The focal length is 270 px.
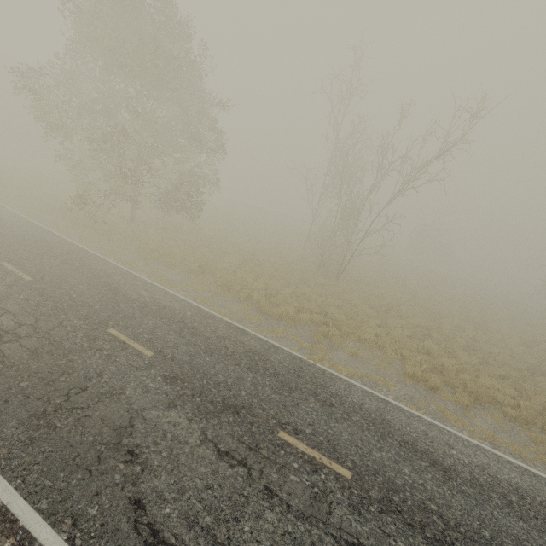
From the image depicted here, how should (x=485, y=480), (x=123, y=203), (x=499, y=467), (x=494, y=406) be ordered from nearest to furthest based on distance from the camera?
(x=485, y=480) < (x=499, y=467) < (x=494, y=406) < (x=123, y=203)

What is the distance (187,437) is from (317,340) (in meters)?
6.79

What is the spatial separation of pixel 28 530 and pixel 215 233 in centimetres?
2102

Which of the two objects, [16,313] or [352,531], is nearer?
[352,531]

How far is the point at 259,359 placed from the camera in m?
9.01

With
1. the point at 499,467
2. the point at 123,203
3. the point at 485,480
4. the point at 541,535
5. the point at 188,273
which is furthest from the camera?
the point at 123,203

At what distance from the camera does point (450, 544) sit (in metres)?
5.19

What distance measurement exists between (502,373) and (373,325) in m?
6.28

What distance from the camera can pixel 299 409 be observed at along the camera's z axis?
736 cm

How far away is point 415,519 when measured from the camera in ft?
17.9

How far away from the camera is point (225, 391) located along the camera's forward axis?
7266 millimetres

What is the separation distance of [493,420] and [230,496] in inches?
393

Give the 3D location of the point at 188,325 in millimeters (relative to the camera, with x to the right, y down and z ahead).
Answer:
(-2996, 1871, 9734)

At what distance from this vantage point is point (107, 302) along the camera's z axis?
9641 mm

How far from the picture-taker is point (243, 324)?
11227 millimetres

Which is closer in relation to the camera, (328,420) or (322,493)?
(322,493)

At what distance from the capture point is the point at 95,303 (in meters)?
9.41

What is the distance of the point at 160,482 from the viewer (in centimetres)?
491

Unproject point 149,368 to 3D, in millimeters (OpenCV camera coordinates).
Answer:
(-3288, 2560, 7281)

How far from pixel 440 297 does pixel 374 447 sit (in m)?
21.9

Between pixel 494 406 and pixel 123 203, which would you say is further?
pixel 123 203

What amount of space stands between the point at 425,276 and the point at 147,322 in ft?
105
